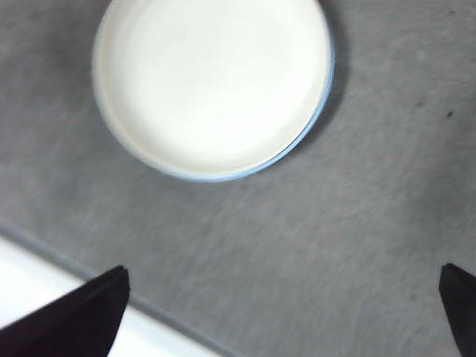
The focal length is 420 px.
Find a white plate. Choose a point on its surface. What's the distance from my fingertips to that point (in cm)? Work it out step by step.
Where the fingertips would meet: pixel (287, 278), depth ≈ 12.3 cm
White plate: pixel (213, 55), depth ≈ 38.2 cm
Forward = object depth - fingertip depth = 38.2 - 12.3 = 25.9 cm
Right of the fingertips ≈ -6.5 cm
Down from the fingertips ≈ -13.9 cm
Distance = sqrt(forward^2 + right^2 + down^2) = sqrt(25.9^2 + (-6.5)^2 + (-13.9)^2) = 30.1 cm
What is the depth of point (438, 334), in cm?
32.0
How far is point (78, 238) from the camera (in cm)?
39.4
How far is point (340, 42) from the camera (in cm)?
37.0
